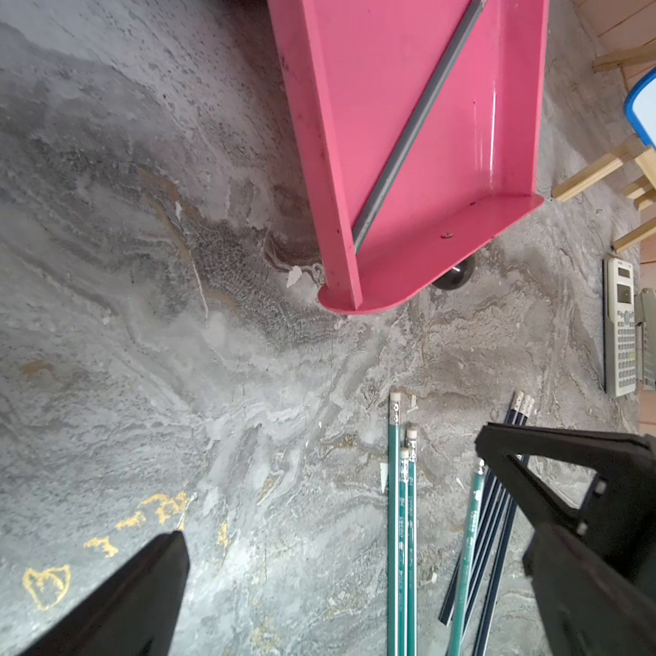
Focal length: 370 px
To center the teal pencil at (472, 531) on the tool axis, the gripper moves 90mm to the right and 172mm down.
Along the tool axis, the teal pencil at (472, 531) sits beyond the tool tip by 131mm.
